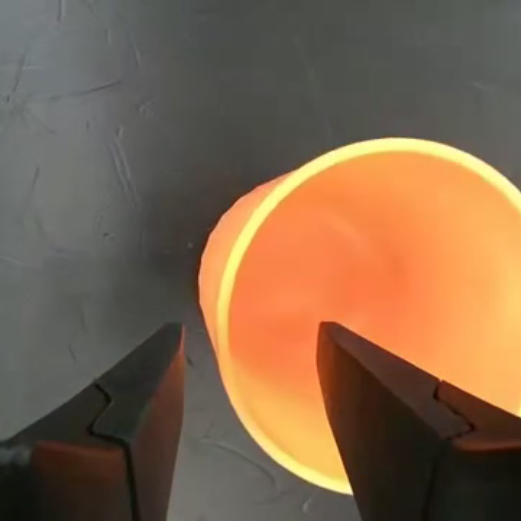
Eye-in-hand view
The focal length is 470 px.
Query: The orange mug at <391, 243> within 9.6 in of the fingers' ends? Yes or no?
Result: Yes
